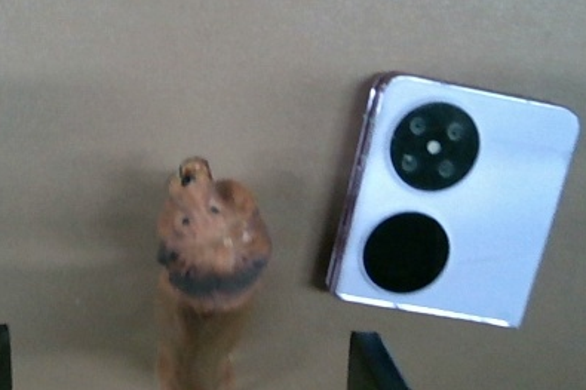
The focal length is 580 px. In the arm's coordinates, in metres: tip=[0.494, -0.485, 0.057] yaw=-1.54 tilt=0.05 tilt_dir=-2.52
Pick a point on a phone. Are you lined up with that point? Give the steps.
Phone: at (457, 197)
Spot straight below the gripper: (181, 350)
Error right in the picture ≈ 0.096 m
Error up in the picture ≈ 0.038 m
Picture right, in the arm's axes = (cos(yaw), sin(yaw)) = (cos(-1.54), sin(-1.54)) = (0.031, -1.000)
Picture up, in the arm's axes = (-sin(yaw), cos(yaw)) = (1.000, 0.031)
Move = error right × picture right + error up × picture up = 0.096 × (0.031, -1.000) + 0.038 × (1.000, 0.031) = (0.041, -0.095) m
New position = tip + move = (0.494, -0.485) + (0.041, -0.095) = (0.535, -0.580) m
Length of the move = √(0.041² + (-0.095)²) = 0.103 m
Lined up (within 0.02 m)? 0.103 ≥ 0.02, so no
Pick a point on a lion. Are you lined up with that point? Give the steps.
Lion: at (206, 295)
Spot straight below the gripper: (181, 350)
Error right in the picture ≈ 0.009 m
Error up in the picture ≈ 0.025 m
Picture right, in the arm's axes = (cos(yaw), sin(yaw)) = (cos(-1.54), sin(-1.54)) = (0.031, -1.000)
Picture up, in the arm's axes = (-sin(yaw), cos(yaw)) = (1.000, 0.031)
Move = error right × picture right + error up × picture up = 0.009 × (0.031, -1.000) + 0.025 × (1.000, 0.031) = (0.025, -0.008) m
New position = tip + move = (0.494, -0.485) + (0.025, -0.008) = (0.519, -0.493) m
Length of the move = √(0.025² + (-0.008)²) = 0.026 m
Lined up (within 0.02 m)? 0.026 ≥ 0.02, so no
